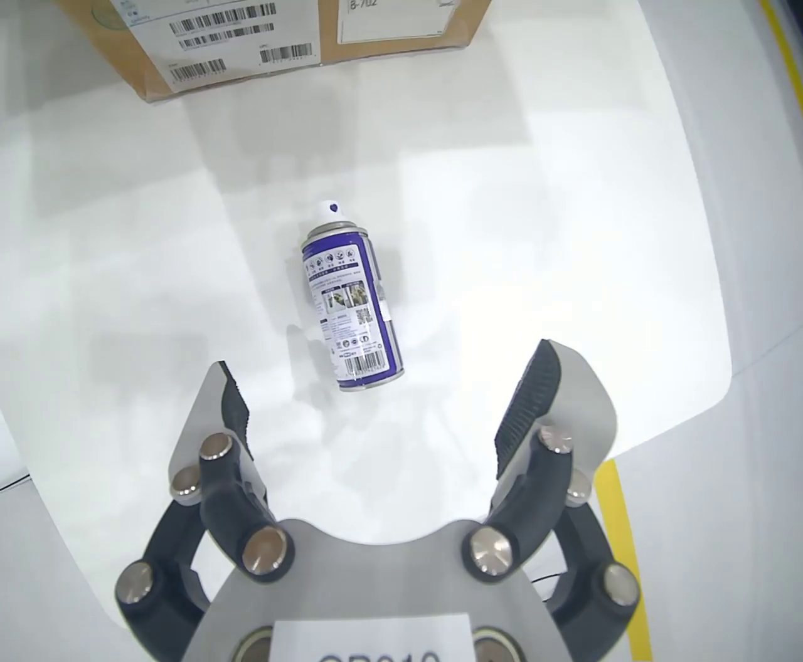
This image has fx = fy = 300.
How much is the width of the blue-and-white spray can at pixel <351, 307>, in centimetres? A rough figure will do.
about 4 cm
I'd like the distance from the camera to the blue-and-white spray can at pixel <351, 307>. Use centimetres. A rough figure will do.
about 17 cm
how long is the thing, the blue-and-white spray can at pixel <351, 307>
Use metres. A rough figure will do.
about 0.10 m
